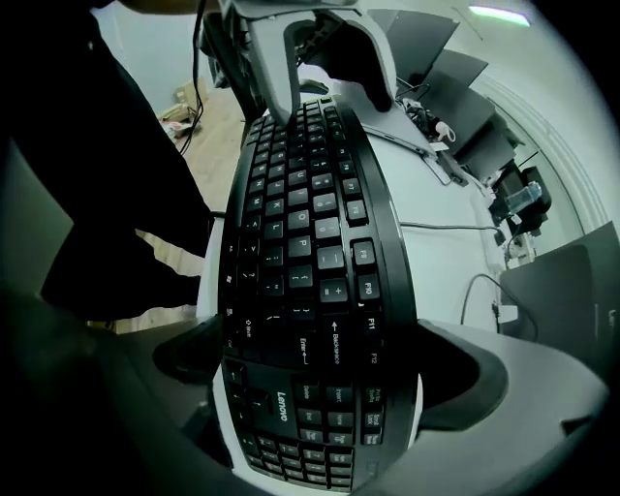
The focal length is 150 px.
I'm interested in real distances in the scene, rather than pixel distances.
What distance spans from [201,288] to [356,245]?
14.4 cm

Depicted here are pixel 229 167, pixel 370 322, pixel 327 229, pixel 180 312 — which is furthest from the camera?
pixel 229 167

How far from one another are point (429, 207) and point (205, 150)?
1.818 meters

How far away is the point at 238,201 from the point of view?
129 mm

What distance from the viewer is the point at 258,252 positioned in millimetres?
115

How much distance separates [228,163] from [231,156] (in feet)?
0.315

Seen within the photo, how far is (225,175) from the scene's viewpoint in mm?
1032

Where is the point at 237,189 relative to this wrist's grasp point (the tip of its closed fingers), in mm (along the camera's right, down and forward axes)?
(-68, -112, 26)

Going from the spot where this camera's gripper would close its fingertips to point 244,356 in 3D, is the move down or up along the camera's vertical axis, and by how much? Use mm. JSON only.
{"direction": "down", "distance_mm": 37}

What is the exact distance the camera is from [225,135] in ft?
4.020

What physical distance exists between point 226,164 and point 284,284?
1.431 meters

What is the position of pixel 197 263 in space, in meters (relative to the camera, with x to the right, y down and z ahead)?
(-0.730, 0.104, 0.791)

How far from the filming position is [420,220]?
20.6 centimetres

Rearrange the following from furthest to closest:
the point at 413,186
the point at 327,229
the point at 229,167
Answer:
the point at 229,167 → the point at 413,186 → the point at 327,229

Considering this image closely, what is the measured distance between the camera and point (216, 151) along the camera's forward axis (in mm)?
1130

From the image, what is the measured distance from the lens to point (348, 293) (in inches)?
3.84

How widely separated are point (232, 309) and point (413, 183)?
0.340 metres

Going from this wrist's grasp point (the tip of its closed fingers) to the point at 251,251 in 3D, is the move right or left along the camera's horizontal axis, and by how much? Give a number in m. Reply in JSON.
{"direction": "left", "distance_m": 0.043}

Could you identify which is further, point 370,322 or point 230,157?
point 230,157

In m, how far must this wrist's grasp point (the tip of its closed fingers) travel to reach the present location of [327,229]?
0.070

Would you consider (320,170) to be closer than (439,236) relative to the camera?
Yes

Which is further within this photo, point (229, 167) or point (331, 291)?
point (229, 167)

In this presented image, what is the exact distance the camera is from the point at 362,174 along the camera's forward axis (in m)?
0.115

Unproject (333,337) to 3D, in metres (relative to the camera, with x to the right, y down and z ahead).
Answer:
(0.015, 0.062, 0.092)

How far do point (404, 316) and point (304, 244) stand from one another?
0.087m

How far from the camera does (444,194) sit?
0.260 metres

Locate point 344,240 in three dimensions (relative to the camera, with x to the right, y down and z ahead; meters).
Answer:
(0.024, -0.005, 0.106)
